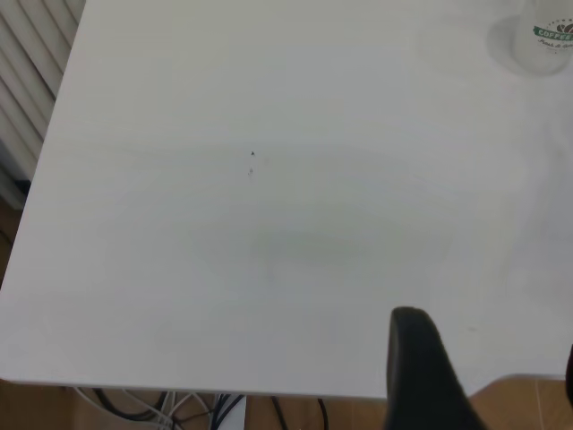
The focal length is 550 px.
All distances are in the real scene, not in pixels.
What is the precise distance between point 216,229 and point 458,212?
0.758ft

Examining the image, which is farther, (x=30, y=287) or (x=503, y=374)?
(x=30, y=287)

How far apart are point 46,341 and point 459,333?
35.8 cm

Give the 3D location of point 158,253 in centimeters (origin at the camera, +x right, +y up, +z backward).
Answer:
(-12.6, -3.1, -51.5)

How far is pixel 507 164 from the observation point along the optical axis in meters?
0.541

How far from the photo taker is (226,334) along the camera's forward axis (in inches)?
18.90

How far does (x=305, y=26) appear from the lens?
0.628 m

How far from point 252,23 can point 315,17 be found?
7.3 cm

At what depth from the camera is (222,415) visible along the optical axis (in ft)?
4.124

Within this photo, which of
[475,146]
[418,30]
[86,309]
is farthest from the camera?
[418,30]

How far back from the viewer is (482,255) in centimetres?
50.2

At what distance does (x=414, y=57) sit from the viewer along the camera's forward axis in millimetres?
603

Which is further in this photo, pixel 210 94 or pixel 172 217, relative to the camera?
pixel 210 94

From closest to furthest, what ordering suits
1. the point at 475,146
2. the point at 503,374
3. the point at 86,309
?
1. the point at 503,374
2. the point at 86,309
3. the point at 475,146

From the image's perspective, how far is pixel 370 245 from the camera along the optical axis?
511 millimetres

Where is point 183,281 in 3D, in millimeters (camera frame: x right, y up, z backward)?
(-99, -55, -502)

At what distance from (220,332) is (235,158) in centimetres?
17.9

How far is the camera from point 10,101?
3.051 ft

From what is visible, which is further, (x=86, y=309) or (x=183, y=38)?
(x=183, y=38)

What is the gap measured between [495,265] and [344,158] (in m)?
0.176

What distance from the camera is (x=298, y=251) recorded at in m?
0.511

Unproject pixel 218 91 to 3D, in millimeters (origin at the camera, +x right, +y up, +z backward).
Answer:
(-80, 140, -593)

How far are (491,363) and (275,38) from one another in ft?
1.336
